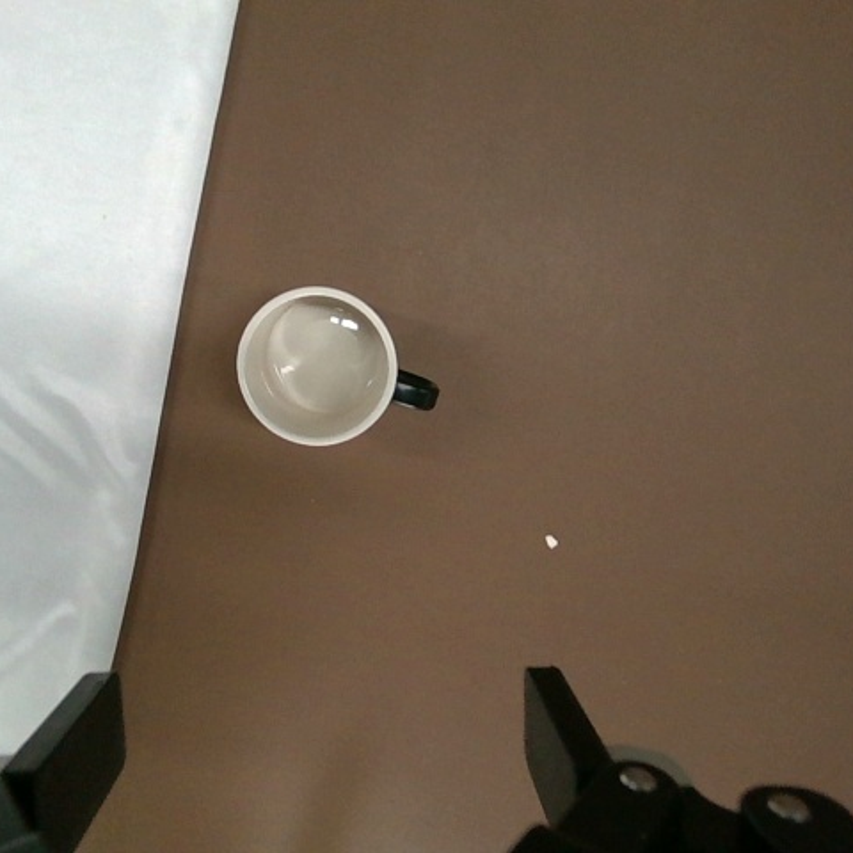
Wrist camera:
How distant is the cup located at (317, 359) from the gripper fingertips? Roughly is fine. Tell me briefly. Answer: Close to 34 cm.
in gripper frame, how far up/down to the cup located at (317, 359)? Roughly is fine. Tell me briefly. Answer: Shift 7 cm up.
